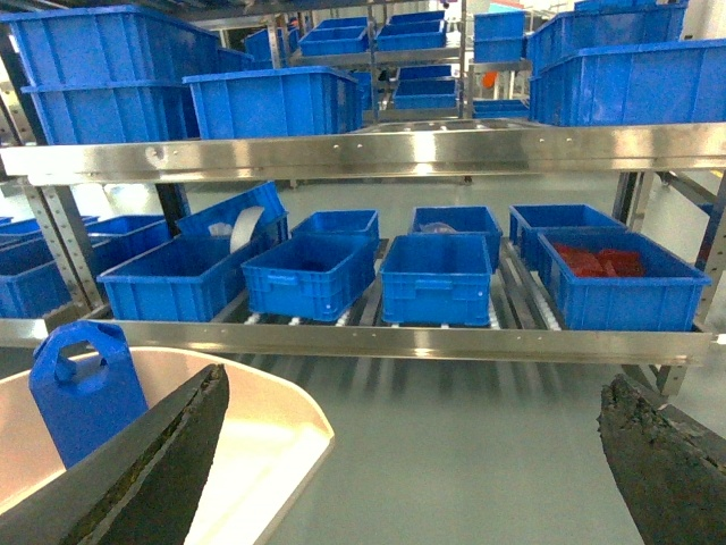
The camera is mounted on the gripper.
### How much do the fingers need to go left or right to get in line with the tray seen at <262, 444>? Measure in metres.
left: 0.075

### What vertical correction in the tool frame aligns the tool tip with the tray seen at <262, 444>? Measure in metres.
down: 0.150

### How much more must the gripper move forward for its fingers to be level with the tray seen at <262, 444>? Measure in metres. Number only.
0.108

